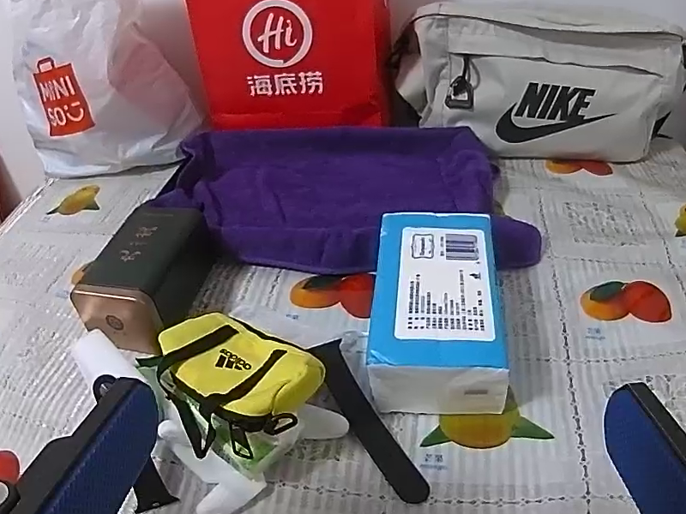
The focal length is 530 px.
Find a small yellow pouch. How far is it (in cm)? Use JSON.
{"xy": [243, 366], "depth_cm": 31.7}
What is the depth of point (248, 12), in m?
0.56
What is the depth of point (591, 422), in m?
0.33
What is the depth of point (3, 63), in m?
0.73
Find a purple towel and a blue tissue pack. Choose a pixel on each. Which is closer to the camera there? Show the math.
Purple towel: pixel (337, 194), depth ≈ 57.0 cm
Blue tissue pack: pixel (440, 297), depth ≈ 35.5 cm
Comparison: 35.5 < 57.0
Closer to the camera: blue tissue pack
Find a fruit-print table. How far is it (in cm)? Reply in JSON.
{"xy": [671, 361], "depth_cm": 35.9}
